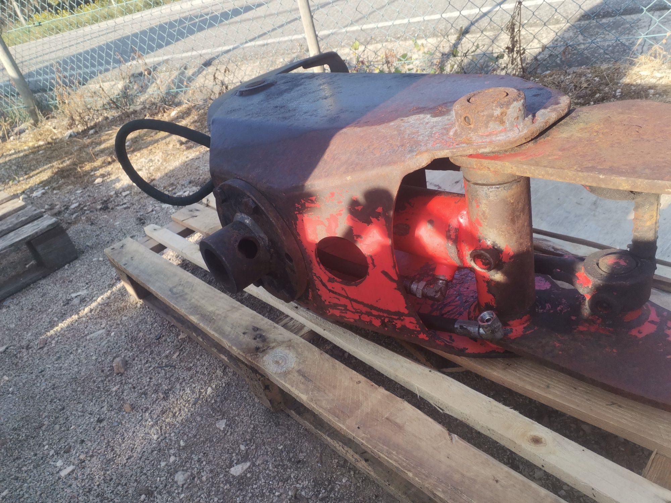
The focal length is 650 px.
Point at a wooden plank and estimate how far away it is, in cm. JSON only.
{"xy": [176, 244], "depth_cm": 167.9}
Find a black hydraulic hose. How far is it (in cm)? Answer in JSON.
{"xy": [139, 178], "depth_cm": 145.2}
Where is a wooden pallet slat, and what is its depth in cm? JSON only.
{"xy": [198, 218], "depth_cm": 176.4}
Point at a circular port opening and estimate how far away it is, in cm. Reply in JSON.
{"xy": [342, 259], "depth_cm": 129.5}
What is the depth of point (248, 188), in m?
1.187
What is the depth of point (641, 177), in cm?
83.9
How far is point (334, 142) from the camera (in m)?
1.123
